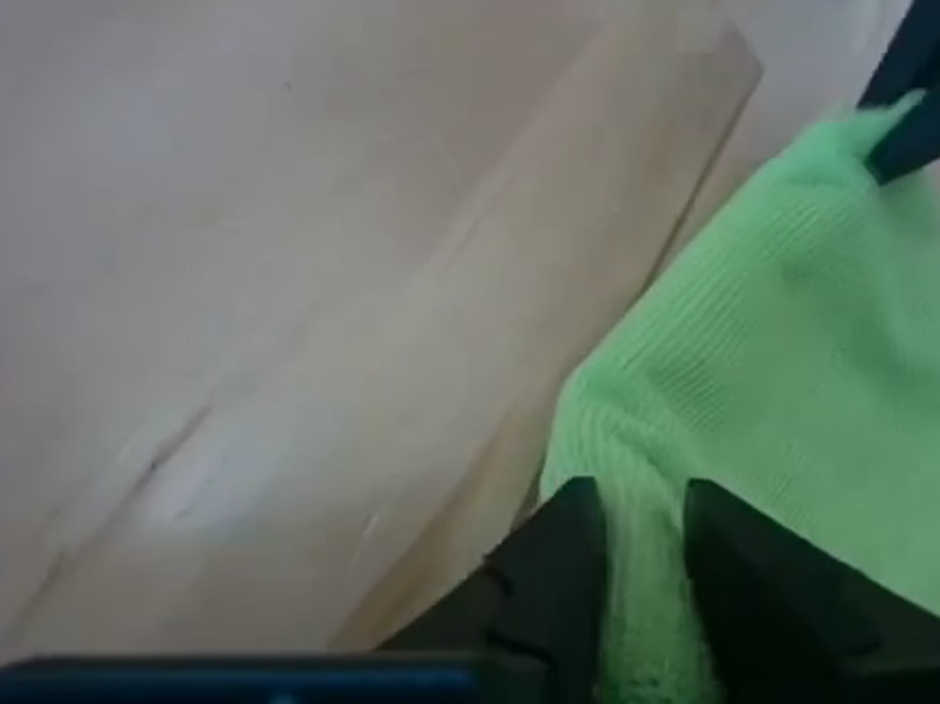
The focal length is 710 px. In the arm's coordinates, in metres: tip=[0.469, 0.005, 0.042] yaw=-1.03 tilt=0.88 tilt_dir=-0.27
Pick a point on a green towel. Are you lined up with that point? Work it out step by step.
Green towel: at (807, 378)
Spot straight below the gripper: (643, 507)
Offset right in the image ≈ 0.066 m
Offset up in the image ≈ 0.032 m
Image right, in the arm's axes = (cos(yaw), sin(yaw)) = (cos(-1.03), sin(-1.03)) = (0.515, -0.857)
Image up, in the arm's axes = (-sin(yaw), cos(yaw)) = (0.857, 0.515)
Move = offset right × image right + offset up × image up = 0.066 × (0.515, -0.857) + 0.032 × (0.857, 0.515) = (0.061, -0.040) m
Goal = tip + move = (0.469, 0.005) + (0.061, -0.040) = (0.530, -0.035) m
Length of the move = √(0.061² + (-0.040)²) = 0.073 m
Lined up (within 0.02 m)? 0.073 ≥ 0.02, so no
